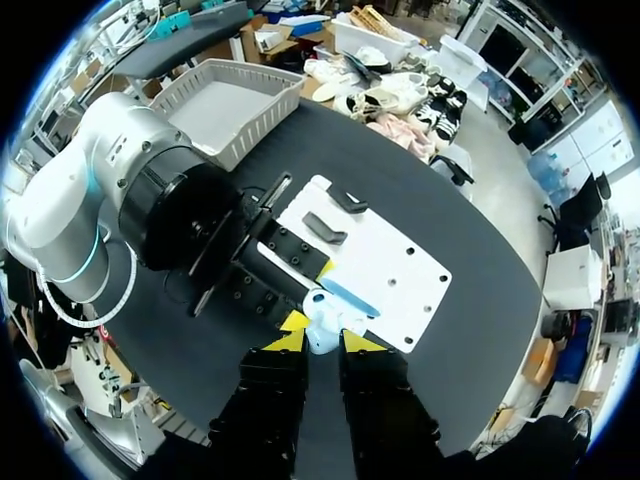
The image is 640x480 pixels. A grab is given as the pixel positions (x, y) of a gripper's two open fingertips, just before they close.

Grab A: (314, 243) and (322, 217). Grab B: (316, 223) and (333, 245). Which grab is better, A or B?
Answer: A

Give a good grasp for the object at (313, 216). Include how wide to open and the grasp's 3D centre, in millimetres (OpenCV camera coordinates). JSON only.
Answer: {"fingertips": [[314, 244], [330, 221]], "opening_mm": 43, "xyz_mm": [-3, -28, 315]}

